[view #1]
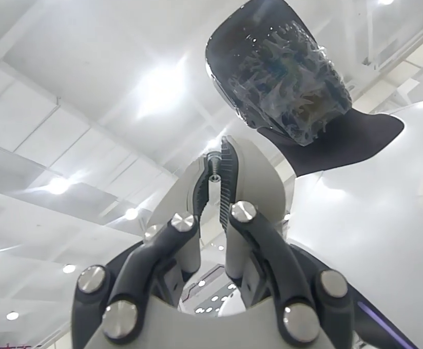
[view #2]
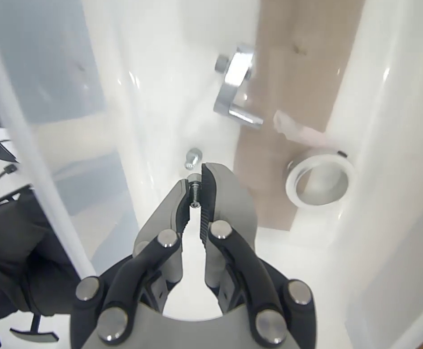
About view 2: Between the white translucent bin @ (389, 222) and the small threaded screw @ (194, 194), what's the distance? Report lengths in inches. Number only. 7.0
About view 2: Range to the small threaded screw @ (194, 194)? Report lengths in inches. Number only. 4.8
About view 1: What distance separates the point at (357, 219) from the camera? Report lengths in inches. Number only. 9.7
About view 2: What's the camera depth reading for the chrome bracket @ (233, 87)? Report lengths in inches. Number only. 5.2
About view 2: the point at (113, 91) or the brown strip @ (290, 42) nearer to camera brown strip @ (290, 42)
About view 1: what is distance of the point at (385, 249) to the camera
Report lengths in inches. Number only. 8.7
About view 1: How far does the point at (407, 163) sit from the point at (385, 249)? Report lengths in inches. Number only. 3.3
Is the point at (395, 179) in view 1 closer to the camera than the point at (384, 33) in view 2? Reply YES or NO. NO
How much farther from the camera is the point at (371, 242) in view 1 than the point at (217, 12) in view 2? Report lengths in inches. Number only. 4.1
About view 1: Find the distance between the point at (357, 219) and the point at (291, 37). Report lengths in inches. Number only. 9.7
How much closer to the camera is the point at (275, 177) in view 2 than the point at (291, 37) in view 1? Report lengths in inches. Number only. 5.4
